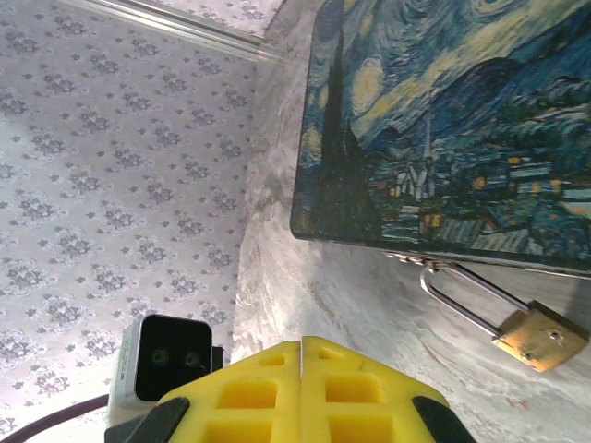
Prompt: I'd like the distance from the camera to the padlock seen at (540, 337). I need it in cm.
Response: 16.2cm

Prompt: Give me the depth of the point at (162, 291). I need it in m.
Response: 0.680m

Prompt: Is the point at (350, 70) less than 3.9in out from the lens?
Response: no

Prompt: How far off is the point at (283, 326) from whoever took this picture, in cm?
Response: 47.6cm

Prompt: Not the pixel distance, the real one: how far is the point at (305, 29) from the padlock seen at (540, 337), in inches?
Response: 20.1in

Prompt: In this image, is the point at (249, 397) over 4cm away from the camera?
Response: yes

